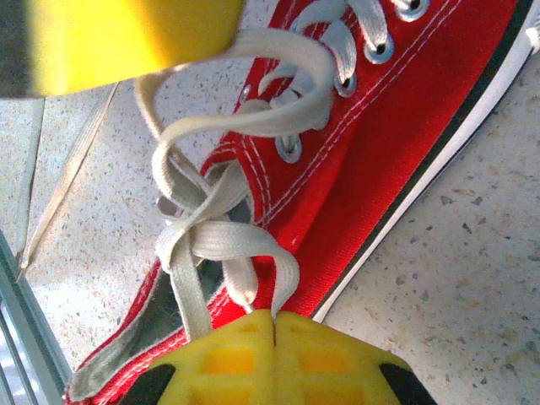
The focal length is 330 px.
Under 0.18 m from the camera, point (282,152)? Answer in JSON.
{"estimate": true}
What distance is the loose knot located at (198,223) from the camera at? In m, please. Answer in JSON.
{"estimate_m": 0.086}
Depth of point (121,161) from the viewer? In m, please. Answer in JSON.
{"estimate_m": 0.228}
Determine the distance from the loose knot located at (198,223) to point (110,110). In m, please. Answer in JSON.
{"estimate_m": 0.199}
